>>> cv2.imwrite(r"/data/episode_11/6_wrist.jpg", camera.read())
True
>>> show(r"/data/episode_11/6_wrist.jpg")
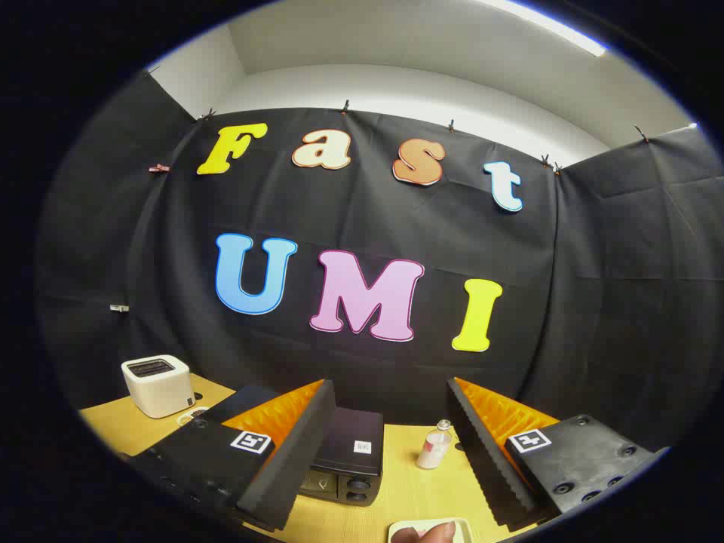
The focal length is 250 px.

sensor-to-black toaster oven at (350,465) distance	25.8 centimetres
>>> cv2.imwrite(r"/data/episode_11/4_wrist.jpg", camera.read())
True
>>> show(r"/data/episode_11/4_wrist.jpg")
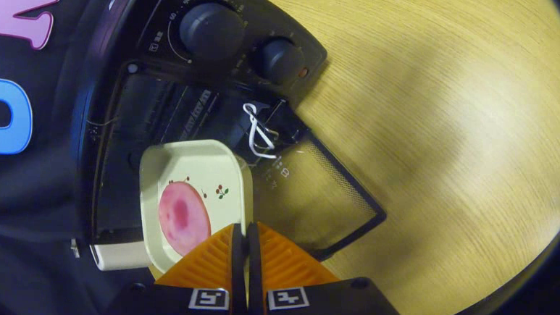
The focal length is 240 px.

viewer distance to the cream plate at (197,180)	18.9 centimetres
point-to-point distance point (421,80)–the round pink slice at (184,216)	25.5 centimetres
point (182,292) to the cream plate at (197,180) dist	13.1 centimetres
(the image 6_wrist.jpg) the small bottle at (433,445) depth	39.5 centimetres
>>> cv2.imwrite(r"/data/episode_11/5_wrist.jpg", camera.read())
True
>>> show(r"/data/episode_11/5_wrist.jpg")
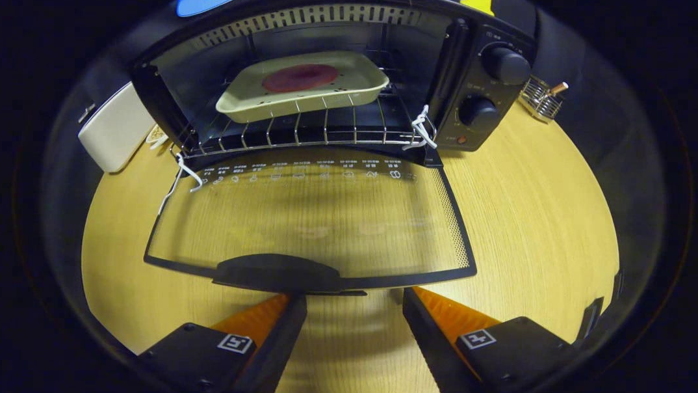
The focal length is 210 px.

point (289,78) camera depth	16.9 centimetres
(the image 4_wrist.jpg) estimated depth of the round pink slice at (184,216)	19.6 centimetres
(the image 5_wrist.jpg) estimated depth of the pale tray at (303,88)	15.8 centimetres
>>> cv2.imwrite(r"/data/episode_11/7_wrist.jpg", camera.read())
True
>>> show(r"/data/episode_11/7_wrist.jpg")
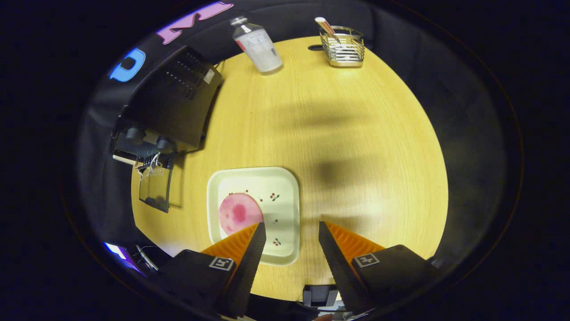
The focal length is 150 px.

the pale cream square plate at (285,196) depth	18.7 centimetres
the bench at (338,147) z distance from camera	18.1 centimetres
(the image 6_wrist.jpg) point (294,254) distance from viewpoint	81.4 centimetres
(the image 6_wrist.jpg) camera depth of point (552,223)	91.0 centimetres
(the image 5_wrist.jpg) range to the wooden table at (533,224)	18.3 centimetres
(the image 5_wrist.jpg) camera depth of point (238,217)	17.6 centimetres
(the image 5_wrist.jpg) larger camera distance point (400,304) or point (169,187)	point (169,187)
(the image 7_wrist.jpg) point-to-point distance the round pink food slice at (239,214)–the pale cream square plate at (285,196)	7.8 centimetres
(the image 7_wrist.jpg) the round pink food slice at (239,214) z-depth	19.8 centimetres
